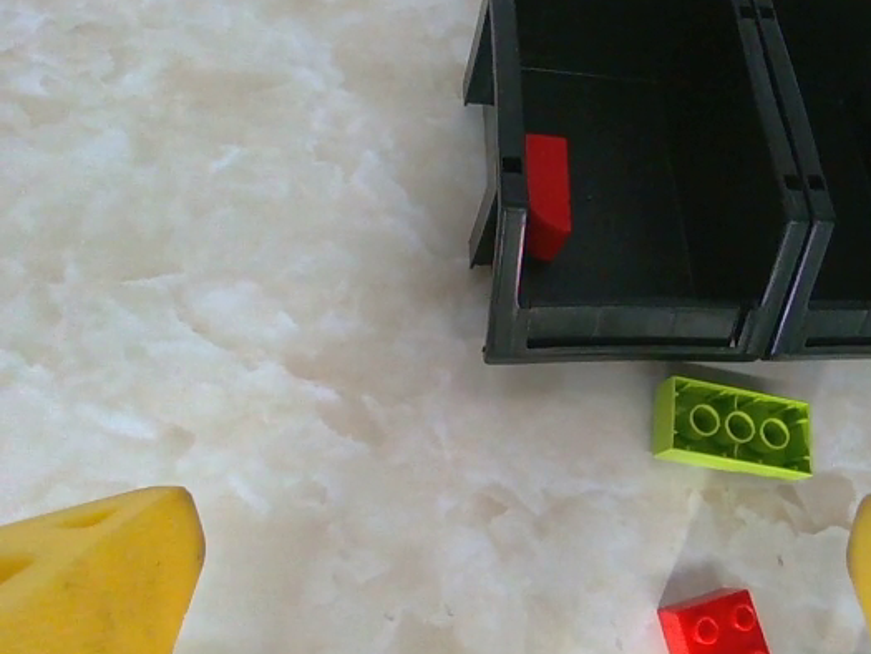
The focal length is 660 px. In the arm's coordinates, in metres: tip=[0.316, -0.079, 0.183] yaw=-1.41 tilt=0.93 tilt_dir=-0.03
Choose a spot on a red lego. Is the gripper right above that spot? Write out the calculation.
Red lego: pixel (717, 638)
Where the gripper would land: (408, 570)
Error right in the picture ≈ 0.109 m
Error up in the picture ≈ -0.022 m
Picture right, in the arm's axes = (cos(yaw), sin(yaw)) = (cos(-1.41), sin(-1.41)) = (0.160, -0.987)
Picture up, in the arm's axes = (-sin(yaw), cos(yaw)) = (0.987, 0.160)
Move = error right × picture right + error up × picture up = 0.109 × (0.160, -0.987) + (-0.022) × (0.987, 0.160) = (-0.004, -0.111) m
Goal = tip + move = (0.316, -0.079) + (-0.004, -0.111) = (0.312, -0.190) m
Length of the move = √((-0.004)² + (-0.111)²) = 0.111 m
Lined up (within 0.02 m)? 0.111 ≥ 0.02, so no
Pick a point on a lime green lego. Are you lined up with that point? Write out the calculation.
Lime green lego: pixel (735, 425)
Where the gripper would land: (408, 570)
Error right in the picture ≈ 0.132 m
Error up in the picture ≈ 0.059 m
Picture right, in the arm's axes = (cos(yaw), sin(yaw)) = (cos(-1.41), sin(-1.41)) = (0.160, -0.987)
Picture up, in the arm's axes = (-sin(yaw), cos(yaw)) = (0.987, 0.160)
Move = error right × picture right + error up × picture up = 0.132 × (0.160, -0.987) + 0.059 × (0.987, 0.160) = (0.079, -0.121) m
Goal = tip + move = (0.316, -0.079) + (0.079, -0.121) = (0.395, -0.200) m
Length of the move = √(0.079² + (-0.121)²) = 0.145 m
Lined up (within 0.02 m)? 0.145 ≥ 0.02, so no
